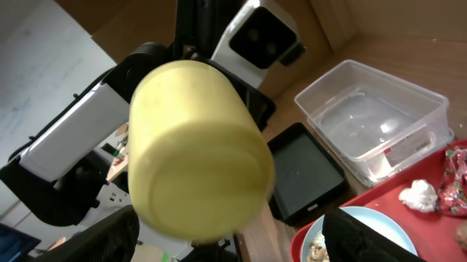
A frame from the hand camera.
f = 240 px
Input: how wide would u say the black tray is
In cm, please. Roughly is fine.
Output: 17 cm.
